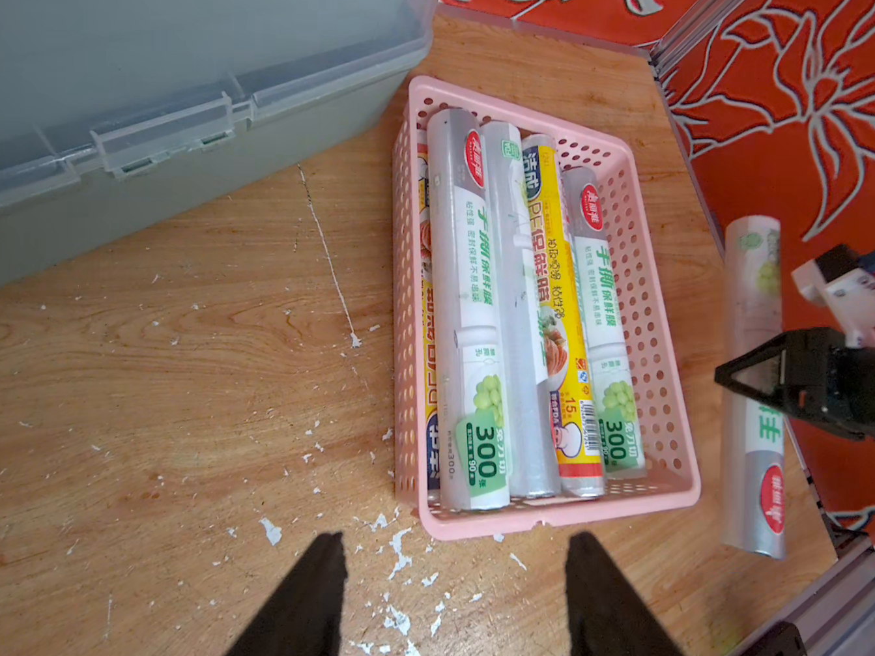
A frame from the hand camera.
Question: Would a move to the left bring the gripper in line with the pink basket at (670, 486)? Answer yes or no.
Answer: No.

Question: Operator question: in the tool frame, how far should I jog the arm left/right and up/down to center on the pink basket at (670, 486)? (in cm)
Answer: 19.1 cm right / 21.3 cm down.

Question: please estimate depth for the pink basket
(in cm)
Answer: 37.8 cm.

